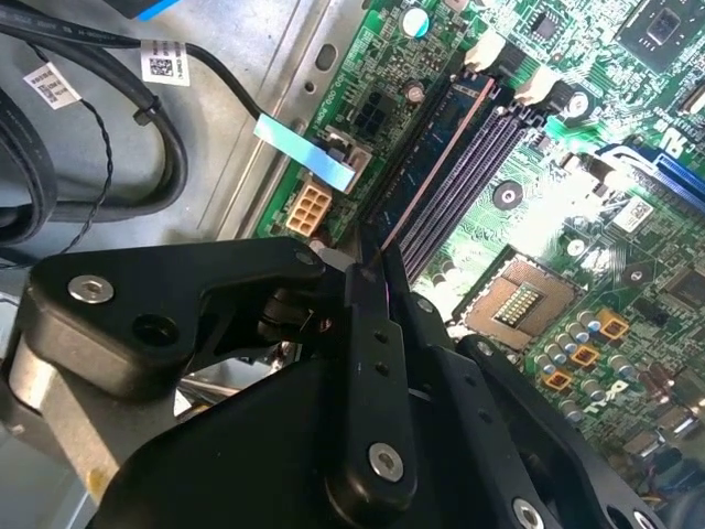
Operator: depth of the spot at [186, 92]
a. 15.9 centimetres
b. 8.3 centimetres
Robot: a
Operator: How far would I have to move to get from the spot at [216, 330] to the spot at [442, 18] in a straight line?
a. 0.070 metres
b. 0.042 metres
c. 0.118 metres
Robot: c
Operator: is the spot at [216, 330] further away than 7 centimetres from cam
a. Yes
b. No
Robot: a
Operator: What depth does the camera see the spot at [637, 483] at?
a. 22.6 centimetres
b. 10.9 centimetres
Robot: a
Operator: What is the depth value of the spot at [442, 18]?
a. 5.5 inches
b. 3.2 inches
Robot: a
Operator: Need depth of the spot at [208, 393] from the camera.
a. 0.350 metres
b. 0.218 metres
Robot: b
